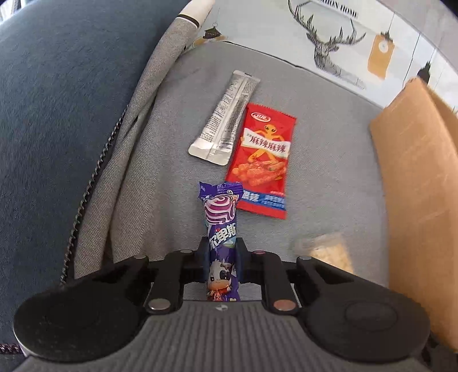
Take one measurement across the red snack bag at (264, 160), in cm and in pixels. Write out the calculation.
True size ≈ 5.7 cm
Edge pixels: (234, 154), (287, 165)
Size in pixels = √((287 - 234)² + (165 - 154)²) = 54 px
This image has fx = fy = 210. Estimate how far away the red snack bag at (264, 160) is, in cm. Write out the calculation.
Depth = focal length · true size / size in pixels = 210 · 5.7 / 54 = 22.2 cm
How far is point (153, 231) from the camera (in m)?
0.154
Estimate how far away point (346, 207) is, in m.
0.217
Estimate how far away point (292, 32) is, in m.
0.338
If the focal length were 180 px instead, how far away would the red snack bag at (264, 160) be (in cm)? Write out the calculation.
Depth = focal length · true size / size in pixels = 180 · 5.7 / 54 = 19.0 cm
